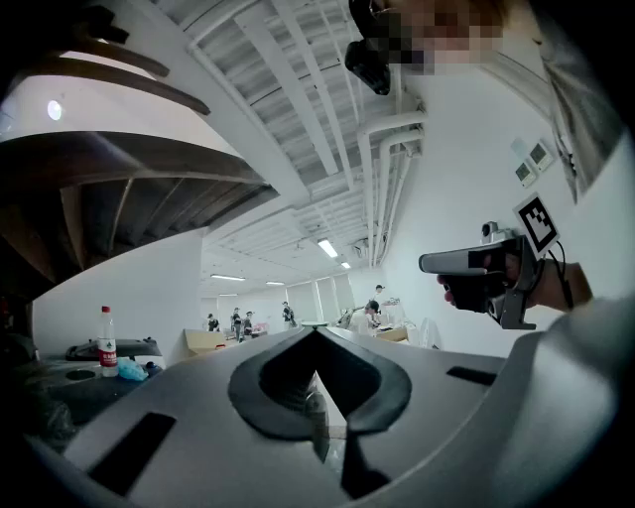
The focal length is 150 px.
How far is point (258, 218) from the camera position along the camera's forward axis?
1.773 m

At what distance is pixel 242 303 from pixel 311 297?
277.2 centimetres

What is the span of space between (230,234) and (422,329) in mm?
3123

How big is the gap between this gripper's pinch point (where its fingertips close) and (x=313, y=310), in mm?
5801

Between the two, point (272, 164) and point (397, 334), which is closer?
point (272, 164)

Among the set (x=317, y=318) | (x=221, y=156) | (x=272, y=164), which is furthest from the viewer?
(x=317, y=318)

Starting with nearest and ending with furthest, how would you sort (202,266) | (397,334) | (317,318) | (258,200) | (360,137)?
(360,137), (258,200), (397,334), (202,266), (317,318)

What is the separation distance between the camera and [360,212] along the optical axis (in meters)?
2.533

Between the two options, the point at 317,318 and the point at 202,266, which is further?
the point at 317,318

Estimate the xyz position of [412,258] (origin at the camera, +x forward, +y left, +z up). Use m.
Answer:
(2.078, -1.487, -0.036)

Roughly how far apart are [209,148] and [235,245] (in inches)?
97.71

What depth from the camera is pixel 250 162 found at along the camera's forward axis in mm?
1005

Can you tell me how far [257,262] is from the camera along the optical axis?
3.893m

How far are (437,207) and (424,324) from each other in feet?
5.412

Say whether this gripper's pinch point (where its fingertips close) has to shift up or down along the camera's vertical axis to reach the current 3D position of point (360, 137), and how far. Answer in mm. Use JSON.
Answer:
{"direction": "up", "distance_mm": 872}

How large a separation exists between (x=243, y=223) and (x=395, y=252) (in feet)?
9.699

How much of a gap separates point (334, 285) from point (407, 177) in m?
4.586

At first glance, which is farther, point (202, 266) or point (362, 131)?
point (202, 266)

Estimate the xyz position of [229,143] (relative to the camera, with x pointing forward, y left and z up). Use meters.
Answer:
(0.801, 0.590, 0.776)

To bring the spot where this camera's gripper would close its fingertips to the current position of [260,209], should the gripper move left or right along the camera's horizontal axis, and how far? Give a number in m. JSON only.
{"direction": "left", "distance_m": 0.637}

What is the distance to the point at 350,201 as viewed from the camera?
2.181 metres

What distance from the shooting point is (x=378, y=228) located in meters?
2.435

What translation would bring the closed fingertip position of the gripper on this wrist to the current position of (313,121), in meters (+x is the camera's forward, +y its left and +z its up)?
(0.647, 0.025, 0.904)

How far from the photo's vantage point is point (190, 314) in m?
1.394

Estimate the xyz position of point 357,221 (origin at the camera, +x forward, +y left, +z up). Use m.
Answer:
(2.870, -0.831, 0.684)

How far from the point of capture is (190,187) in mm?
782

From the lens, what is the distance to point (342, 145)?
0.933 meters
